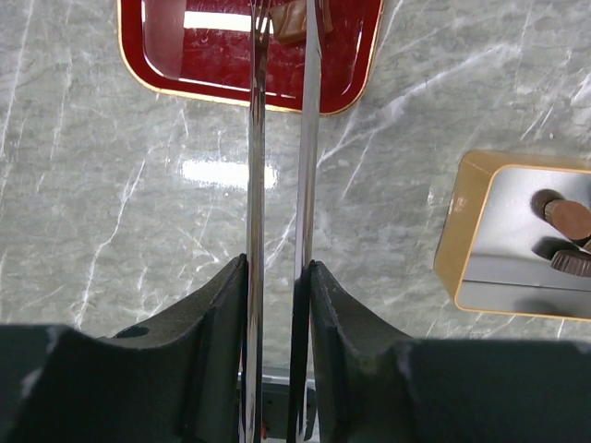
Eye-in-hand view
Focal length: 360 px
The estimated depth of the spot at pixel x=362, y=262 from the camera is 319 millimeters.
The estimated depth of the spot at pixel x=515, y=205 from the camera is 291 millimeters.
The estimated depth of the spot at pixel x=37, y=128 from the camera is 282 millimeters.
The estimated depth of the spot at pixel x=243, y=107 from the camera is 271 millimeters.
The estimated depth of the spot at pixel x=496, y=252 from the camera is 308 millimeters.
